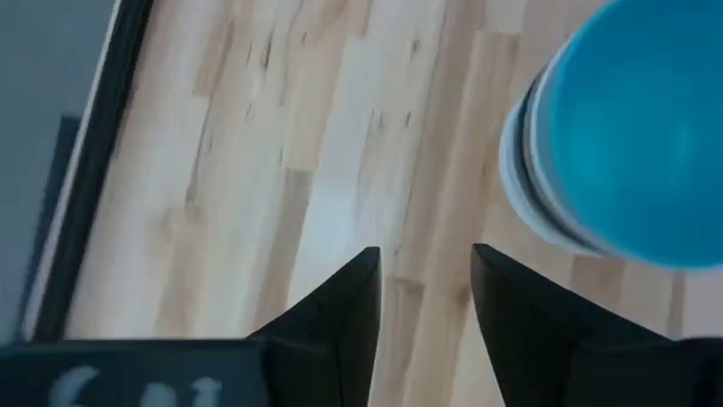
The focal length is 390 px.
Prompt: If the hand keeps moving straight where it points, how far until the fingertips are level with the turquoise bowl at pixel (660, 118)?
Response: Along where the gripper points, the separation between its tips and the turquoise bowl at pixel (660, 118) is 11 centimeters.

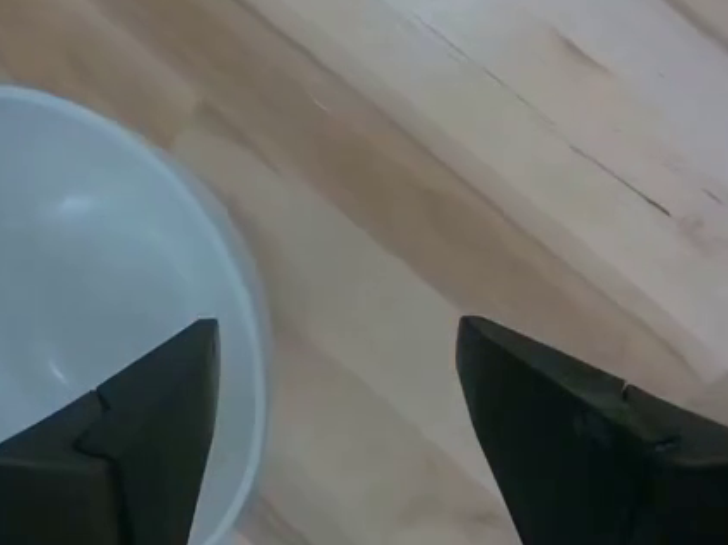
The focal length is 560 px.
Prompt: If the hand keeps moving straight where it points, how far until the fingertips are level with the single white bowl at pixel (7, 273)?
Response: Along where the gripper points, the separation between its tips and the single white bowl at pixel (7, 273) is 10 centimeters.

